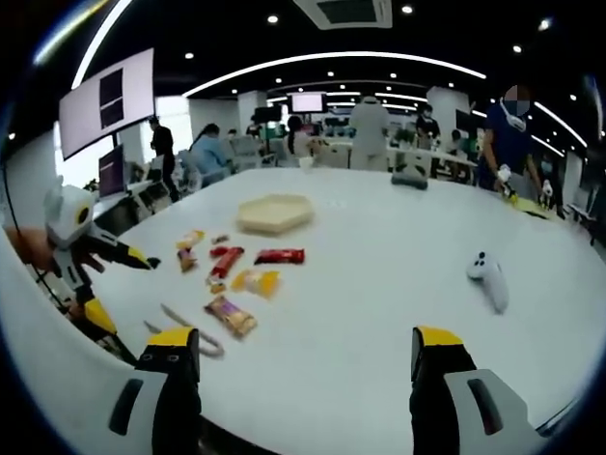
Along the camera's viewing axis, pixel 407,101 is 4865 mm out.
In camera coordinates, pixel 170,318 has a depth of 248 mm.
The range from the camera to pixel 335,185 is 816 mm.
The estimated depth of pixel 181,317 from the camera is 249 mm.
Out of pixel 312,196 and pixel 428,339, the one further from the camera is pixel 312,196.
